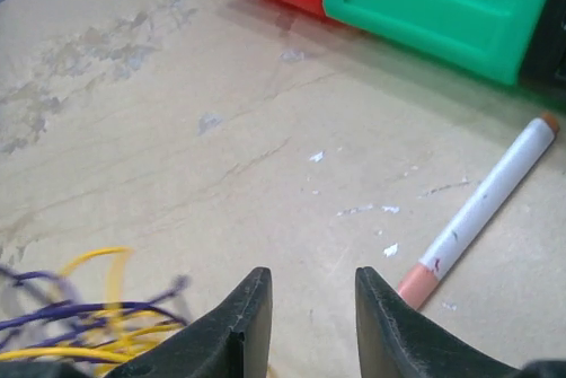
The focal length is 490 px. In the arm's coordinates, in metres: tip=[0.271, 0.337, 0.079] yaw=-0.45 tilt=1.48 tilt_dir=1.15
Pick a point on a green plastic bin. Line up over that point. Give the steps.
Green plastic bin: at (452, 0)
Going straight down, the gripper lands at: (367, 349)
Error right in the image ≈ 0.061 m
Error up in the image ≈ 0.140 m
Image right, in the arm's axes = (cos(yaw), sin(yaw)) = (cos(-0.45), sin(-0.45)) = (0.900, -0.435)
Image up, in the arm's axes = (-sin(yaw), cos(yaw)) = (0.435, 0.900)
Move = error right * image right + error up * image up = 0.061 * (0.900, -0.435) + 0.140 * (0.435, 0.900) = (0.116, 0.099) m
Goal = tip + move = (0.271, 0.337) + (0.116, 0.099) = (0.387, 0.436) m
Distance to move = sqrt(0.116^2 + 0.099^2) = 0.153 m
Lined up before moving (within 0.02 m)? 0.153 >= 0.02, so no
